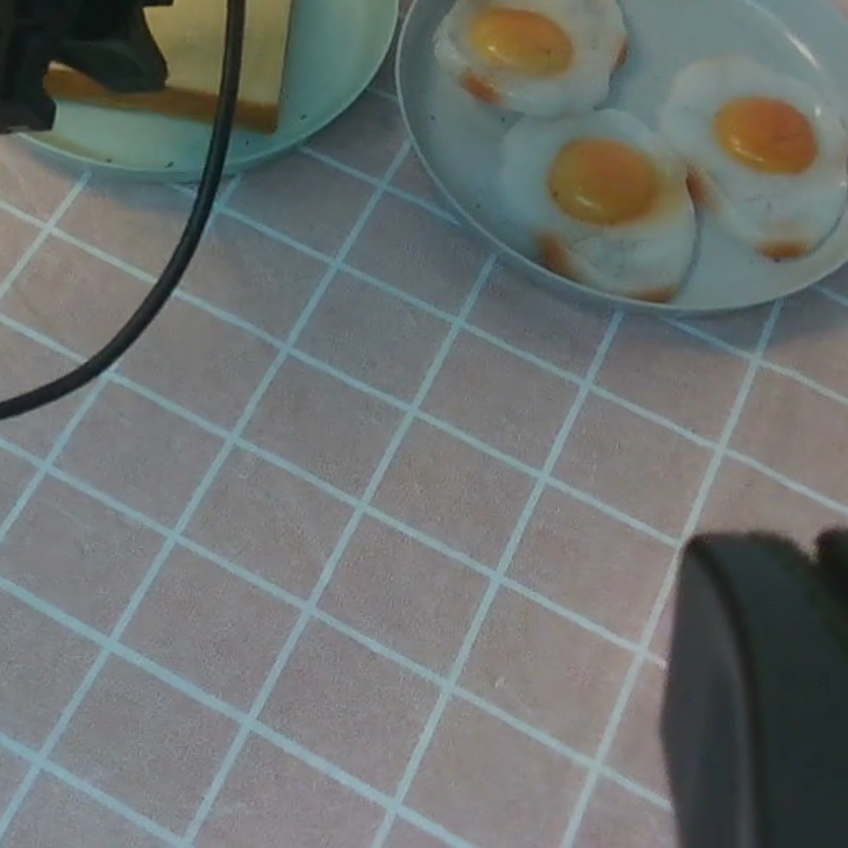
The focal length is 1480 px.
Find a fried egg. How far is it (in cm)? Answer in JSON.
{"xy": [753, 128], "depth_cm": 56.8}
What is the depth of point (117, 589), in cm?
46.5
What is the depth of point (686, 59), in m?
0.593
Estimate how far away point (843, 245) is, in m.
0.541
